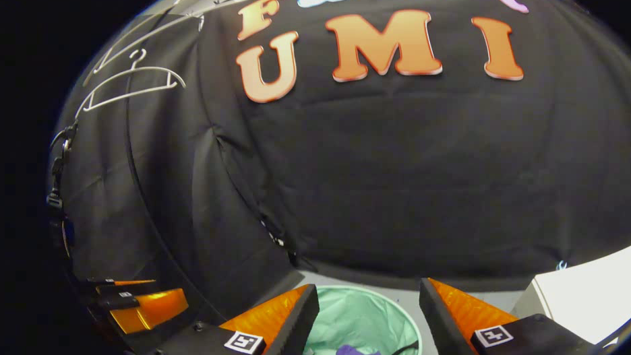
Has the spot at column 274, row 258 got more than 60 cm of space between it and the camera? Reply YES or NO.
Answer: YES
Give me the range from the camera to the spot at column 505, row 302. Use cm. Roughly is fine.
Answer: 58 cm
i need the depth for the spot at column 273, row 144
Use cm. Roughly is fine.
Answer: 91 cm
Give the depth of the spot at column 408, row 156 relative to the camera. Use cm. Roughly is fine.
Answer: 68 cm
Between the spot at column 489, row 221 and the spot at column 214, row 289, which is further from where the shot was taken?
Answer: The spot at column 214, row 289
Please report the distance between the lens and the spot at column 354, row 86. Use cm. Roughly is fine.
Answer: 68 cm
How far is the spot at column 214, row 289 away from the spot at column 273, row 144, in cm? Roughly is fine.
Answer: 82 cm
